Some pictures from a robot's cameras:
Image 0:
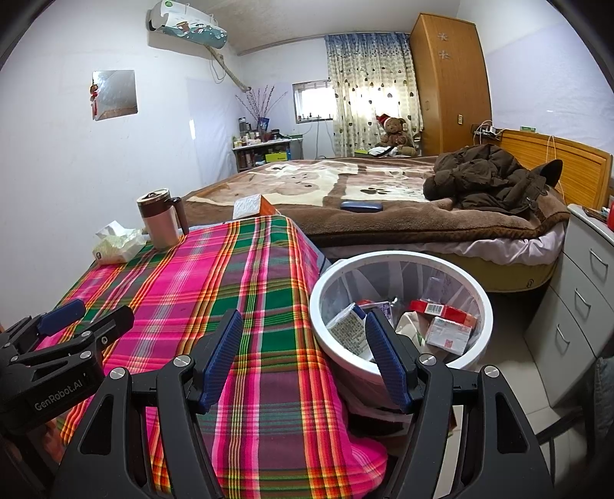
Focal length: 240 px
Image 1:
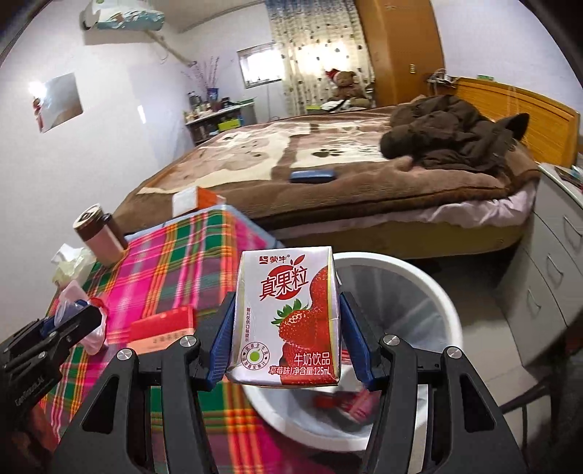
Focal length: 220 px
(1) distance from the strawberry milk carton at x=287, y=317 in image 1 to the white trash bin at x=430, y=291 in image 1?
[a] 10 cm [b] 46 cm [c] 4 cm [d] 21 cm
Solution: d
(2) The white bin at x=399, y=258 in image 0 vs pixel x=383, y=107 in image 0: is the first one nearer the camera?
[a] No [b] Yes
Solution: b
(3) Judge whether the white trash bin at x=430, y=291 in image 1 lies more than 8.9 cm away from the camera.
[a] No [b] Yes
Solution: b
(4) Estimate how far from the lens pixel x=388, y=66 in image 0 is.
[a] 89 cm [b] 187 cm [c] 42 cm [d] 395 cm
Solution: b
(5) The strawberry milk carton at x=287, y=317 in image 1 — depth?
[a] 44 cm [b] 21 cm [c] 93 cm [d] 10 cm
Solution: d
